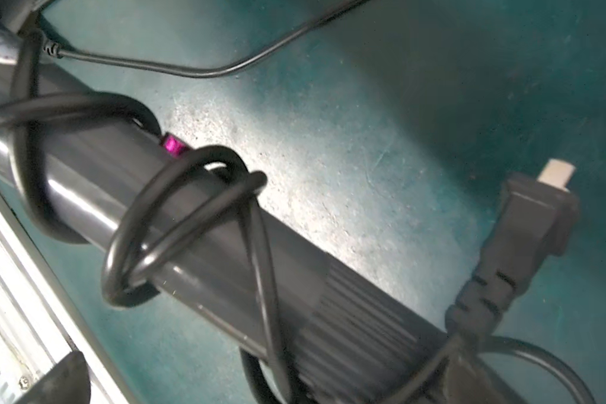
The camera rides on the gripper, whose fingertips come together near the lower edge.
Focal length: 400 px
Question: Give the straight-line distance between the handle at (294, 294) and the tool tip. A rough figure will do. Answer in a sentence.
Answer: Right now, the handle at (294, 294) is 2 centimetres from the gripper tips.

